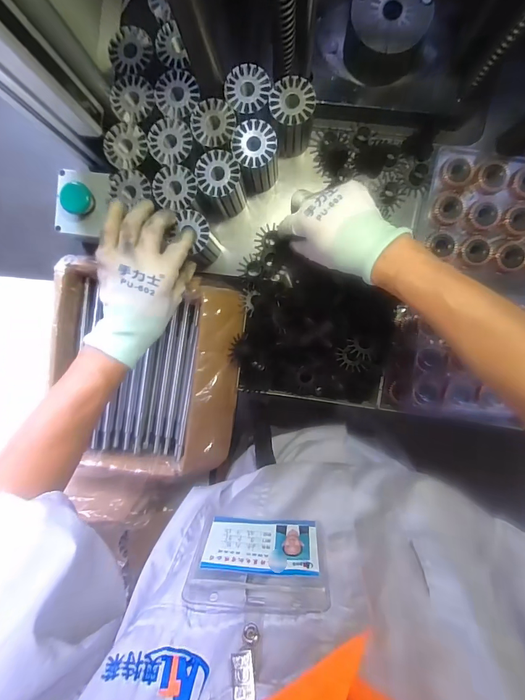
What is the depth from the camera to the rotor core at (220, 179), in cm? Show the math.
Opposite edges: (210, 150), (231, 218)
Physical size across the line of sight ~ 8.9 cm
Size in pixels = sqrt((231 - 210)**2 + (218 - 150)**2) = 71 px
Focal length ~ 360 px
Depth = focal length * physical size / size in pixels = 360 * 8.9 / 71 = 45.1 cm
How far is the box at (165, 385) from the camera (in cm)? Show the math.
Opposite edges: (87, 257), (87, 467)
Physical size across the line of sight ~ 30.6 cm
Size in pixels = 467 - 257 = 210 px
Depth = focal length * physical size / size in pixels = 360 * 30.6 / 210 = 52.5 cm
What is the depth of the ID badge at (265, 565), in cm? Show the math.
Opposite edges: (184, 585), (329, 592)
Physical size across the line of sight ~ 11.0 cm
Size in pixels = sqrt((329 - 184)**2 + (592 - 585)**2) = 145 px
Depth = focal length * physical size / size in pixels = 360 * 11.0 / 145 = 27.3 cm
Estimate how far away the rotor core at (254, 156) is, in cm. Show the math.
Opposite edges: (245, 120), (268, 190)
Physical size across the line of sight ~ 9.2 cm
Size in pixels = sqrt((268 - 245)**2 + (190 - 120)**2) = 74 px
Depth = focal length * physical size / size in pixels = 360 * 9.2 / 74 = 44.8 cm
